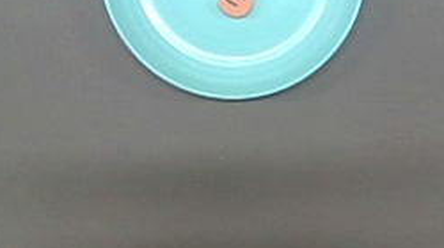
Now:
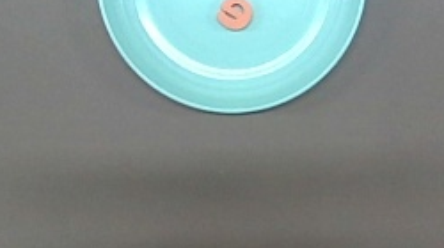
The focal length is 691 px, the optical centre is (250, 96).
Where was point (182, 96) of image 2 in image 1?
[183, 82]
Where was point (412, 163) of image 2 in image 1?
[411, 150]
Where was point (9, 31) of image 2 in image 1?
[13, 18]
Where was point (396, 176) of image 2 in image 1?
[395, 162]
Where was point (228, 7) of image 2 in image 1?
out of view
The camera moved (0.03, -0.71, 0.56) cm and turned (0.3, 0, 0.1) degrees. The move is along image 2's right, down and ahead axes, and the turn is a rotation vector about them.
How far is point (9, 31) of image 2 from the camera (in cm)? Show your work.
Match in image 1: (13, 18)
Lens distortion: small
Corrected for the turn = (13, 18) rotated by (-0.3, 0, -0.1) degrees = (13, 22)
Parallax in y = 22 − 31 = -9 px, too small to triangulate
Estimated depth ≈ 53.2 cm
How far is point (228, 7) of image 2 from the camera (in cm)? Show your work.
Match in image 1: out of view, so can't triangulate
Estimated depth ≈ 52.4 cm
